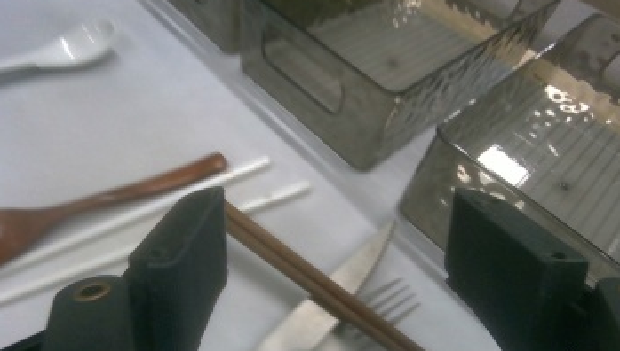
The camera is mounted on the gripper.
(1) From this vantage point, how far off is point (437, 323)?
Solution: Depth: 22.5 centimetres.
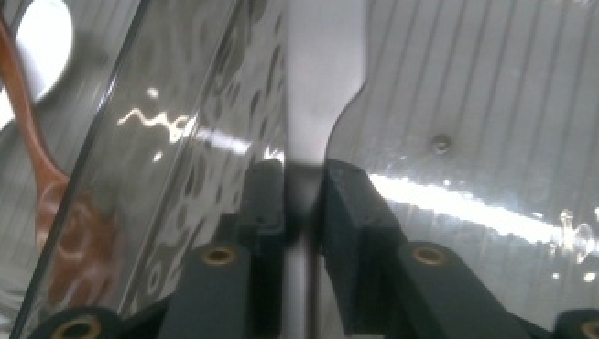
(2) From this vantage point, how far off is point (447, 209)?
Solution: Depth: 17.3 centimetres.
